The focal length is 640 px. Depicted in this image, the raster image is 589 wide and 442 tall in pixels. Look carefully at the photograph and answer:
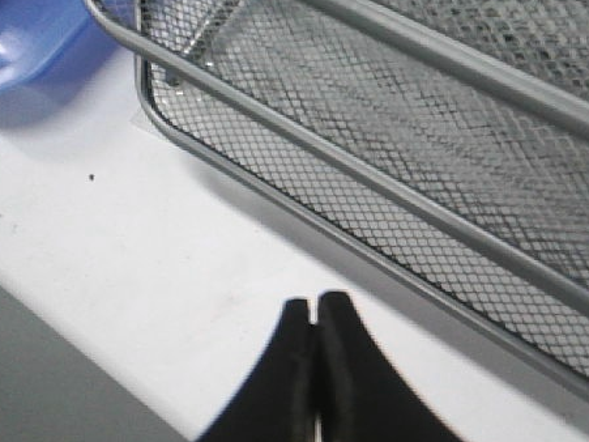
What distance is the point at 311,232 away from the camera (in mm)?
273

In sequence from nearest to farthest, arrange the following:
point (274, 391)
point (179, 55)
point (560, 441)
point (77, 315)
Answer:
point (274, 391), point (179, 55), point (560, 441), point (77, 315)

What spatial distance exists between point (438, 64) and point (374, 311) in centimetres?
15.6

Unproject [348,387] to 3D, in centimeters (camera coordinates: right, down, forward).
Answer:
(0.7, 2.1, 8.3)

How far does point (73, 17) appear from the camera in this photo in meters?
0.296

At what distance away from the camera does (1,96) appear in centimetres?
32.0

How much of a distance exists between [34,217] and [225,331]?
10.7 cm

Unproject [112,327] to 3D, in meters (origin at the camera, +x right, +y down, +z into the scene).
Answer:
(-0.075, 0.044, 0.274)

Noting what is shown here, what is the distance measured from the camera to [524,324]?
21.2 cm

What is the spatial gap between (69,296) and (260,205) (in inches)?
3.53

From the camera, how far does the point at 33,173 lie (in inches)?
12.03

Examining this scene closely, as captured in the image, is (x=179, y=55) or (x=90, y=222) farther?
(x=90, y=222)

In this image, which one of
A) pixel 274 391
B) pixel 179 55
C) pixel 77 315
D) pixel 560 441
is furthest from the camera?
pixel 77 315

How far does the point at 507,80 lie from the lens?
0.109 metres

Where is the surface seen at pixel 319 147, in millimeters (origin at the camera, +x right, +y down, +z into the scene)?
(8, -22, 195)

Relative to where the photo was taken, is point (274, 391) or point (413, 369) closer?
point (274, 391)

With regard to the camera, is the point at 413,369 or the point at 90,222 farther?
the point at 90,222

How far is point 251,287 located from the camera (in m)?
0.270

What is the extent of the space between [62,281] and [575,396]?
211 millimetres

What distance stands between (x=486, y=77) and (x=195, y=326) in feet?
0.612

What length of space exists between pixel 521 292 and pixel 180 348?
5.27 inches

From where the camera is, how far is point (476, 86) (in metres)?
0.114

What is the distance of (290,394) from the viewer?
0.082 meters
